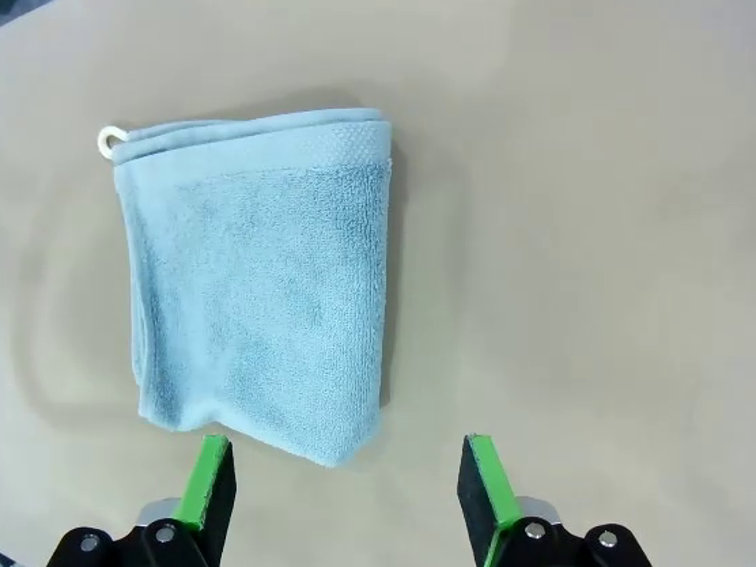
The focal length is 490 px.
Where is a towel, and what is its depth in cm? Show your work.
Location: (259, 321)
Opposite edges: (243, 120), (269, 444)
Size in the image = √((269 − 243)² + (444 − 120)²) = 325 px
True size ≈ 17.6 cm
Depth = focal length × true size / size in the image = 490 × 17.6 / 325 = 26.5 cm
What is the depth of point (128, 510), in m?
0.388
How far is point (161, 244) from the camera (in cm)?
28.9
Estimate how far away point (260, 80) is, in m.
0.246
